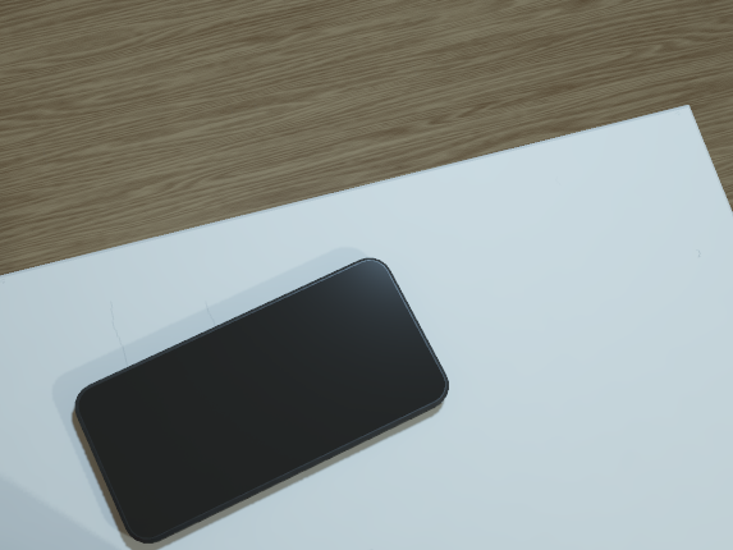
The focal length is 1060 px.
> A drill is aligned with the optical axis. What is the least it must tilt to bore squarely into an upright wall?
around 72 deg
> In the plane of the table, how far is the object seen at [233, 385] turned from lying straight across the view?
around 27 deg
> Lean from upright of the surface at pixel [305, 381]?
around 90 deg
